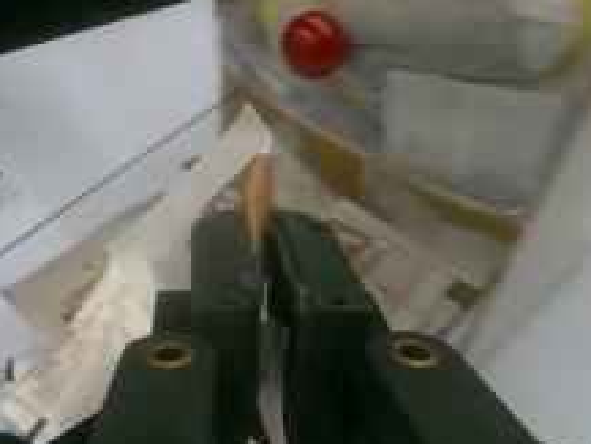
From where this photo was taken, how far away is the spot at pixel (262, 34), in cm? 18.1cm
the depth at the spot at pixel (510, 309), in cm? 22.0cm
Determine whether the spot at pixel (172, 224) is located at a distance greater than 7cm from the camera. yes
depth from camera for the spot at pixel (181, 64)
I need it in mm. 401mm
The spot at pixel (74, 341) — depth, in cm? 17.8cm
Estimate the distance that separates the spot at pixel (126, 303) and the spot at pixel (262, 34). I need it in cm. 9.4cm
